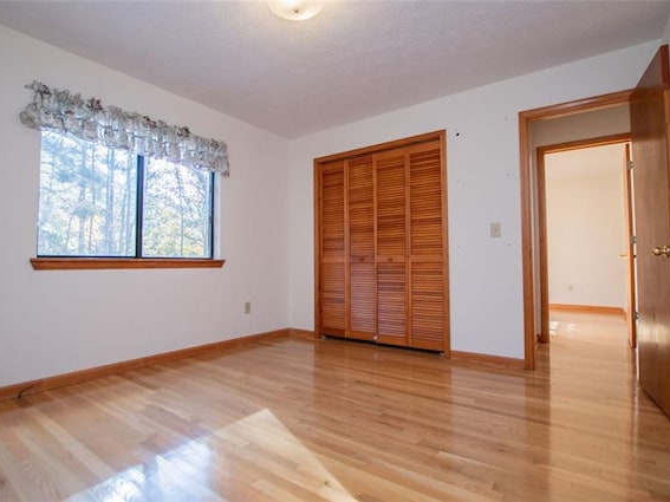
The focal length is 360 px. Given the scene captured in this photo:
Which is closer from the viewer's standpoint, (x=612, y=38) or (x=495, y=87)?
(x=612, y=38)

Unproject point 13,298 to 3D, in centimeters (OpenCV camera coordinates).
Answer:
(-196, 29, 212)

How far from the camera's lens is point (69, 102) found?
2.34 m

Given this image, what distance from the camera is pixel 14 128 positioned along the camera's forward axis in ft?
7.06

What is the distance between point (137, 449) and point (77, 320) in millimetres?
1316

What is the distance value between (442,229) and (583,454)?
1959mm

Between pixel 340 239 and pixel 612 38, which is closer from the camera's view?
pixel 612 38

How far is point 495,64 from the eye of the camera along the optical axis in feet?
8.74

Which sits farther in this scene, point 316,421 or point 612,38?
point 612,38

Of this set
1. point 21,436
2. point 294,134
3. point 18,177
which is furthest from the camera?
point 294,134

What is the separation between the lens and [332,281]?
390 cm

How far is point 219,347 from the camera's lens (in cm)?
334

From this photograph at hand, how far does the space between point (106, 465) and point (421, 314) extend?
2550 millimetres

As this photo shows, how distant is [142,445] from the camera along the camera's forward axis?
5.14ft

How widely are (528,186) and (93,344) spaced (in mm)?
3454

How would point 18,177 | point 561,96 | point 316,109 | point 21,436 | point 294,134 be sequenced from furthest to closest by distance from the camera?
point 294,134
point 316,109
point 561,96
point 18,177
point 21,436

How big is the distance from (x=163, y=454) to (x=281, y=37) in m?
2.38

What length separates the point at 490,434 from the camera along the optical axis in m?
1.70

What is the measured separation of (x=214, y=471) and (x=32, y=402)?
4.81ft

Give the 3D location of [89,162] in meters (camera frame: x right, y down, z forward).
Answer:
(-1.76, -0.63, 2.50)

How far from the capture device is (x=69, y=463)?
1.42 m

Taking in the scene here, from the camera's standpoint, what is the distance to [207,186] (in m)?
3.38

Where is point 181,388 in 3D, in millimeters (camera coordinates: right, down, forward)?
(-1003, 894, 2304)
